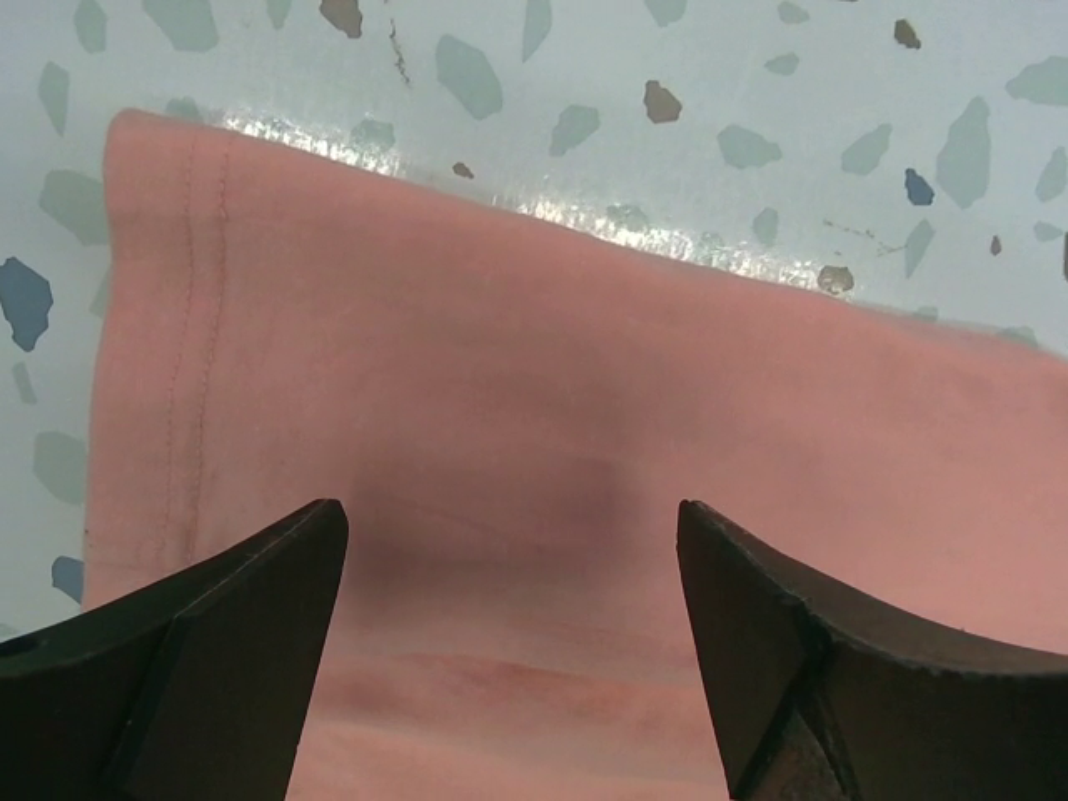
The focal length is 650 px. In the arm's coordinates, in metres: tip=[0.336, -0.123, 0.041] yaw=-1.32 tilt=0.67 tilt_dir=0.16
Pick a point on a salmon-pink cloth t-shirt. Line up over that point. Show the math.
Salmon-pink cloth t-shirt: pixel (509, 387)
Going straight down, the gripper lands at: (504, 477)
Gap right in the image ≈ 0.001 m
Gap up in the image ≈ 0.025 m
Image right, in the arm's axes = (cos(yaw), sin(yaw)) = (cos(-1.32), sin(-1.32)) = (0.248, -0.969)
Image up, in the arm's axes = (-sin(yaw), cos(yaw)) = (0.969, 0.248)
Move = gap right × image right + gap up × image up = 0.001 × (0.248, -0.969) + 0.025 × (0.969, 0.248) = (0.024, 0.005) m
Goal = tip + move = (0.336, -0.123) + (0.024, 0.005) = (0.360, -0.118) m
Length of the move = √(0.024² + 0.005²) = 0.025 m
Already lined up (within 0.02 m)? 0.025 ≥ 0.02, so no
